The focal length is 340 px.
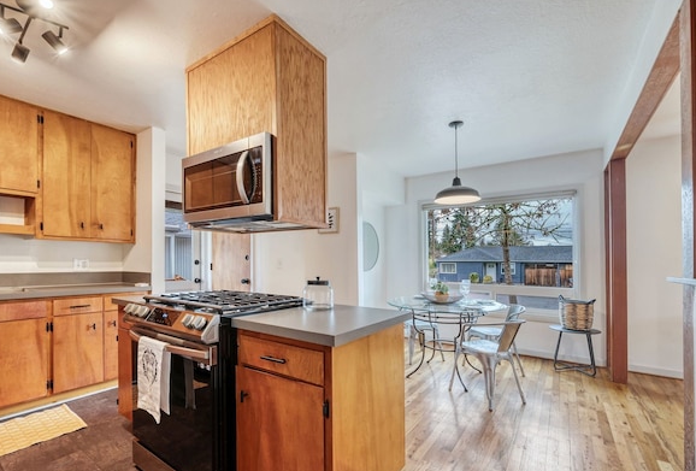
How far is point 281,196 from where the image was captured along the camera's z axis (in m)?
1.79

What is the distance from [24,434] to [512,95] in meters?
4.13

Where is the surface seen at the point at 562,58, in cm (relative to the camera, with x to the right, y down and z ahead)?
(131, -108, 212)

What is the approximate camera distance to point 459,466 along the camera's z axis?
1.93m

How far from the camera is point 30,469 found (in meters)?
1.89

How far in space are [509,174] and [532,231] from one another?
2.54 feet

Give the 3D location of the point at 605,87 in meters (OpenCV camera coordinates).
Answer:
(1.83, -1.06, 2.47)

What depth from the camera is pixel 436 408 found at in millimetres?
2665

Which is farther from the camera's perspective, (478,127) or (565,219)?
(565,219)

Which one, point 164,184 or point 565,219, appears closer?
point 164,184

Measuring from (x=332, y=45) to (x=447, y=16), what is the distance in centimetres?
64

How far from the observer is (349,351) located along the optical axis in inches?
53.4

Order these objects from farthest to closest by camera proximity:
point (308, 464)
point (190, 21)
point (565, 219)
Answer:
point (565, 219)
point (190, 21)
point (308, 464)

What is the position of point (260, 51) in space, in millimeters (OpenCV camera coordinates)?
(-468, -985, 1844)

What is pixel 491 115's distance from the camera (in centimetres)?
293

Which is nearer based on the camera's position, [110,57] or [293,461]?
[293,461]

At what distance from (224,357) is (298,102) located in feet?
4.51

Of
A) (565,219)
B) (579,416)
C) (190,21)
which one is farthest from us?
(565,219)

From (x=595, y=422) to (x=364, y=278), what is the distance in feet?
8.80

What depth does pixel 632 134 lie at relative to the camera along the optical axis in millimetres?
2625

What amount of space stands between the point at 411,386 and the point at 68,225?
3368mm

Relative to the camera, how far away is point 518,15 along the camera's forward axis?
5.73ft

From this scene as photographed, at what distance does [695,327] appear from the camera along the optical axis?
115cm
